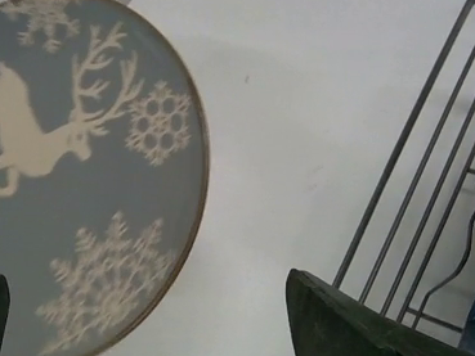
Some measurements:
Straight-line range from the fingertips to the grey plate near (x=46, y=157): 129 millimeters.
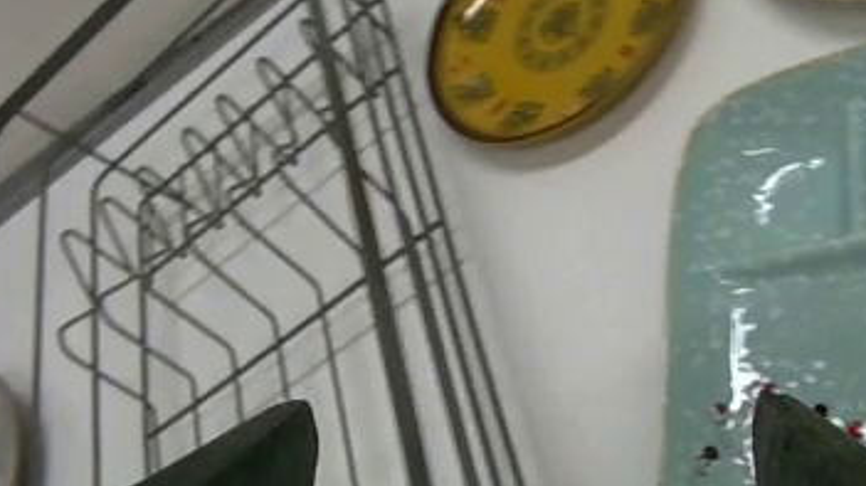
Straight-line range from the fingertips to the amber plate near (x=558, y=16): 357 millimeters.
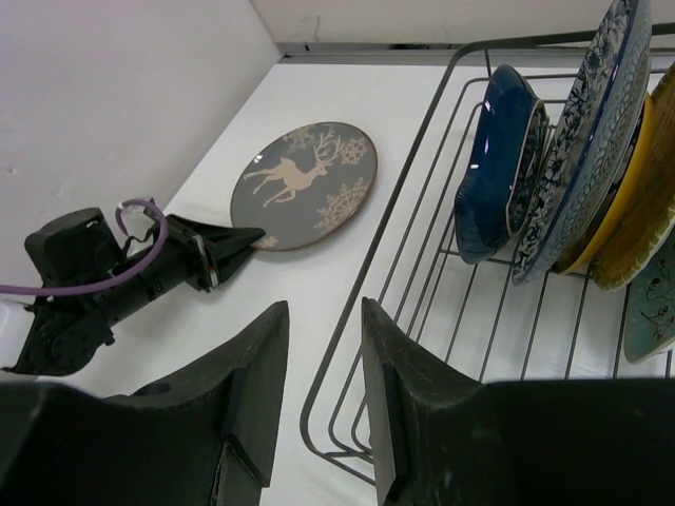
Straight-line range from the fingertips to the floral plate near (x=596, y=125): 177 millimeters.
